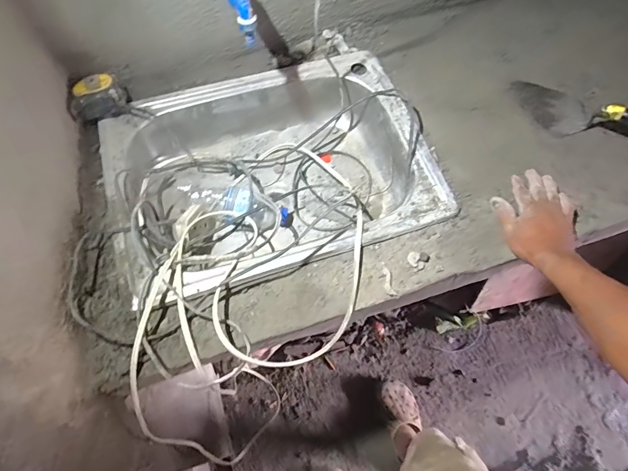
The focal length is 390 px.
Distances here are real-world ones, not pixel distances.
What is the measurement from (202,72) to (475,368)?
4.309ft

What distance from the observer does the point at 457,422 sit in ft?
4.377

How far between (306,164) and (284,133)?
9.6cm

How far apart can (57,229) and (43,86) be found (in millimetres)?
227

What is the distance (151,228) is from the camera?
612 millimetres

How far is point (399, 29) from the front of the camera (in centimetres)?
80.7

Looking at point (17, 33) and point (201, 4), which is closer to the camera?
point (17, 33)

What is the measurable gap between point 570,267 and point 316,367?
3.347 ft

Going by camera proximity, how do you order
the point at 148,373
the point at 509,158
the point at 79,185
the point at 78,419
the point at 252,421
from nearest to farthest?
the point at 78,419
the point at 148,373
the point at 79,185
the point at 509,158
the point at 252,421

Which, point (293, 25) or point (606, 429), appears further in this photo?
point (606, 429)

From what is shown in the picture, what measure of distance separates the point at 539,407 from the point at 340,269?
1.239 metres

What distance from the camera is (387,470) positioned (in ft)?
4.178

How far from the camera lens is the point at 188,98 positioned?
0.717 meters

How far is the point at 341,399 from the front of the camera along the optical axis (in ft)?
4.419

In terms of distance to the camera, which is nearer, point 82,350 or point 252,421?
point 82,350

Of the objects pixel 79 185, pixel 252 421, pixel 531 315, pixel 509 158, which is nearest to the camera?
pixel 79 185

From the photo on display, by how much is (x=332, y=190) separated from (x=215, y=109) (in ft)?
0.896

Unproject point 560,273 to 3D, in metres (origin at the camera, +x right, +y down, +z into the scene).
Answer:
(0.330, 0.051, 0.524)

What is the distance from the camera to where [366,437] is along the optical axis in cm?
130.9

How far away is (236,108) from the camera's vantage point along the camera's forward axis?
76.4 centimetres

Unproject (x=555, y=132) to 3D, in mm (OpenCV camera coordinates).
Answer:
(431, -184, 699)

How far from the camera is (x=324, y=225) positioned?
0.755 metres

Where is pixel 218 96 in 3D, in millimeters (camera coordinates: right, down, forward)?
(-178, -258, 731)
